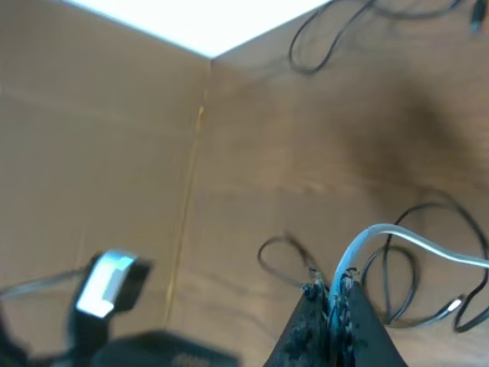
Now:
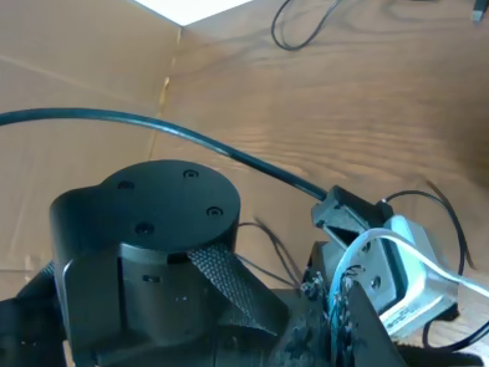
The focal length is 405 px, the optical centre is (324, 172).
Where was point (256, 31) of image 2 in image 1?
[276, 58]
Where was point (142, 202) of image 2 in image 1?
moved
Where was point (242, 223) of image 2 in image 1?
[273, 238]
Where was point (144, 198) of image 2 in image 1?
moved
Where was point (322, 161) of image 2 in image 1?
[342, 176]
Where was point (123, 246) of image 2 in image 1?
moved
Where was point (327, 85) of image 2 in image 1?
[342, 104]
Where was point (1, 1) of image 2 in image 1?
[55, 57]
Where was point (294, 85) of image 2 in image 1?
[312, 106]
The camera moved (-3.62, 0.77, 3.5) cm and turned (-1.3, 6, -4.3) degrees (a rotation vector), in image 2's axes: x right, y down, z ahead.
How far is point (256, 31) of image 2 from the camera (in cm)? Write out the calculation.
In image 1: (276, 58)
Lens distortion: small
Corrected for the turn = (276, 58) rotated by (1.3, -6, 4.3) degrees = (241, 41)
Parallax in x = 241 - 256 = -15 px
Pixels from centre = 241 - 324 = -83 px
Depth = (focal length * move right - pixels from centre * move ahead) / parallax = (405 * (-3.62) - (-83) * 3.5) / (-15) = (-1466.1 - (-290.5)) / (-15) = -1175.6 / (-15) = 78.4 cm
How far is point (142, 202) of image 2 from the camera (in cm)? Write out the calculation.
In image 1: it moved, so can't triangulate
Depth ~ 16.4 cm
